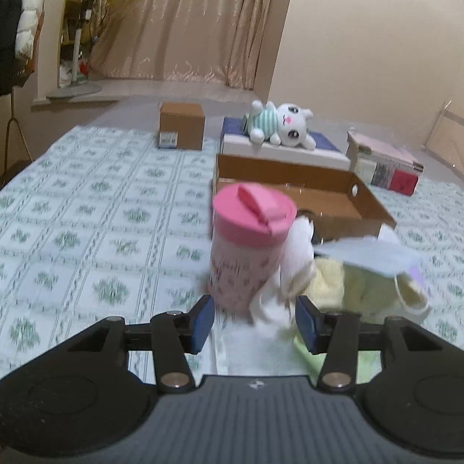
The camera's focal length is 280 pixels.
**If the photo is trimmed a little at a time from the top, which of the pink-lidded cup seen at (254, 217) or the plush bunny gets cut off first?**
the plush bunny

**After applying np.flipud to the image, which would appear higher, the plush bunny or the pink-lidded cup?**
the pink-lidded cup

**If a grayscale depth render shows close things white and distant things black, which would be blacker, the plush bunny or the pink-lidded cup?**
the plush bunny

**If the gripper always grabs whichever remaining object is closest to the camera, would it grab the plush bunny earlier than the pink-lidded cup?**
no

